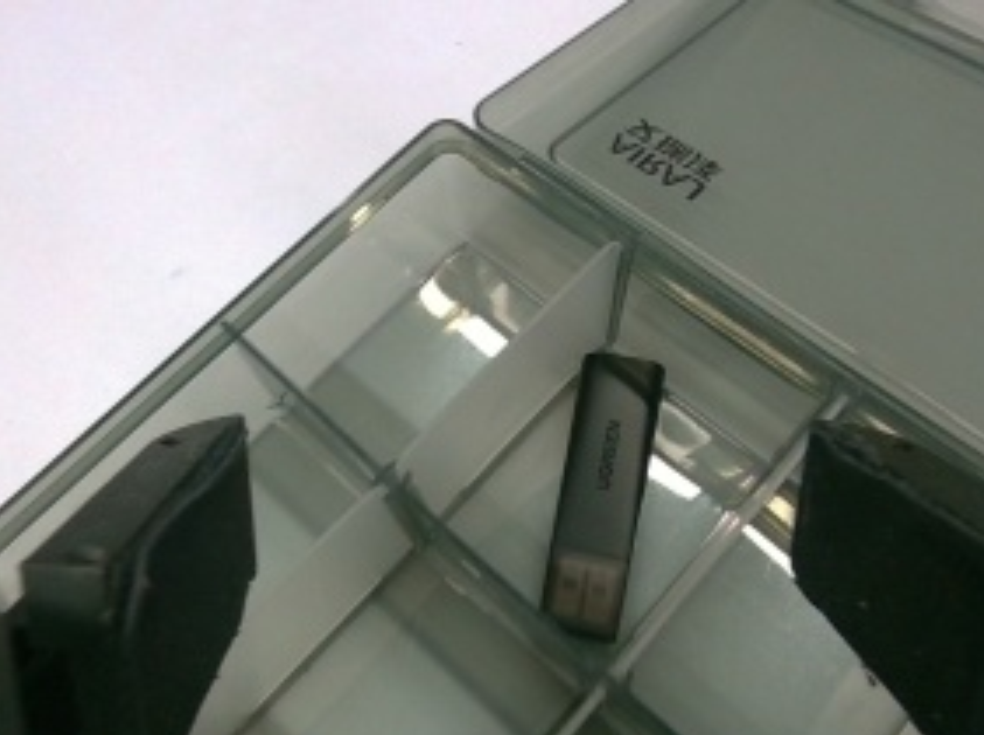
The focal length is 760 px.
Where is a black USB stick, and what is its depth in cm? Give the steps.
Location: (621, 386)
Edges: (577, 631), (625, 358)
Span in pixels = sqrt((625 - 577)^2 + (631 - 358)^2) = 277 px
Real span: about 5.9 cm
Distance = focal length * real span / span in pixels = 760 * 5.9 / 277 = 16.2 cm
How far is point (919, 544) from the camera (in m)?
0.075
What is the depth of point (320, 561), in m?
0.129
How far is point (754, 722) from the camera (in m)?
0.146
